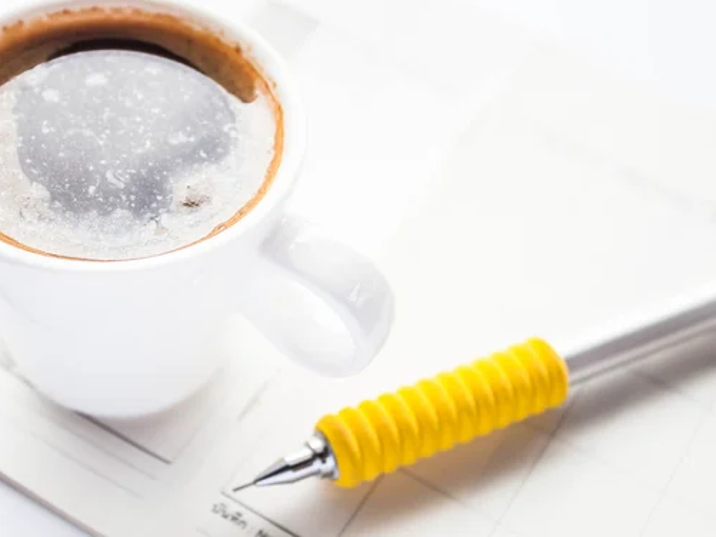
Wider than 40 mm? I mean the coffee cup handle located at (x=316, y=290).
Nope

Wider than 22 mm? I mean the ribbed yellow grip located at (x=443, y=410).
Nope

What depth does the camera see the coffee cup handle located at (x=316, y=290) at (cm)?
25.8

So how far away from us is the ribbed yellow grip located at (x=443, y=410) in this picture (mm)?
276

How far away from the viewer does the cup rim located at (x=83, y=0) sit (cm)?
28.0

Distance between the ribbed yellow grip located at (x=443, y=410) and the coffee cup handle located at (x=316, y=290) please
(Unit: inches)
1.4

